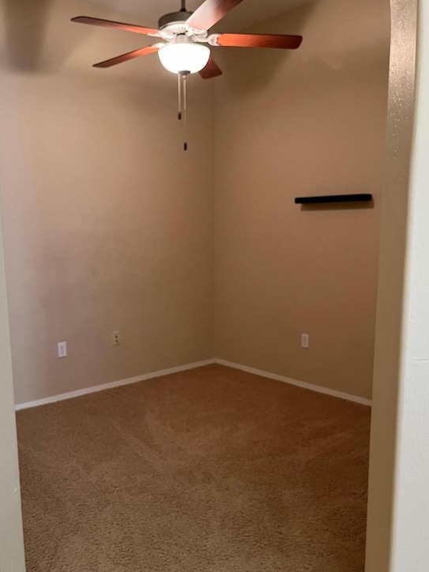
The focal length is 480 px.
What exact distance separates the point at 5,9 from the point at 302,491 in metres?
3.33

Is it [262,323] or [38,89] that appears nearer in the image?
[38,89]

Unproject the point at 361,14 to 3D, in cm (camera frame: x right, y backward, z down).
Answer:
(97, -328, -179)

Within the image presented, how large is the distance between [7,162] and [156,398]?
1.93m

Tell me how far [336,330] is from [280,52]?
7.05 ft

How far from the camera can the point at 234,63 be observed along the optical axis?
13.4 feet

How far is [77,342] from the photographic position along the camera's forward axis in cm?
359

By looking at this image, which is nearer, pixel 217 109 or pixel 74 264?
pixel 74 264

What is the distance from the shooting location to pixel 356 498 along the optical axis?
219 centimetres

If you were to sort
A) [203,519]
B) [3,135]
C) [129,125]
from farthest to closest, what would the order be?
1. [129,125]
2. [3,135]
3. [203,519]

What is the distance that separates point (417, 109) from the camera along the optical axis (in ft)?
3.70

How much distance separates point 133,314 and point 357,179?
1.99m

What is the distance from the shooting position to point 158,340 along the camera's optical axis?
13.4ft

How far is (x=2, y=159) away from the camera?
315cm

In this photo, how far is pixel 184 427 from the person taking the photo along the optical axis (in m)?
2.98

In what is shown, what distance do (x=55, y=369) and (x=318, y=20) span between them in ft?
10.3

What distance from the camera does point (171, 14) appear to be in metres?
2.39

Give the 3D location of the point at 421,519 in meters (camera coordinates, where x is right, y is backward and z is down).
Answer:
(0.54, -1.24, 0.61)

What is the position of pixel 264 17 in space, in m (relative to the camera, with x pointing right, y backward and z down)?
(0.38, -3.75, -2.04)

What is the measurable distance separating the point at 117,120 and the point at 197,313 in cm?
175

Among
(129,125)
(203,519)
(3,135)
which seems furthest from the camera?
(129,125)

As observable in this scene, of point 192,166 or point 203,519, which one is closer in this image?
point 203,519

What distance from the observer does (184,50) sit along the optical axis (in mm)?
2432
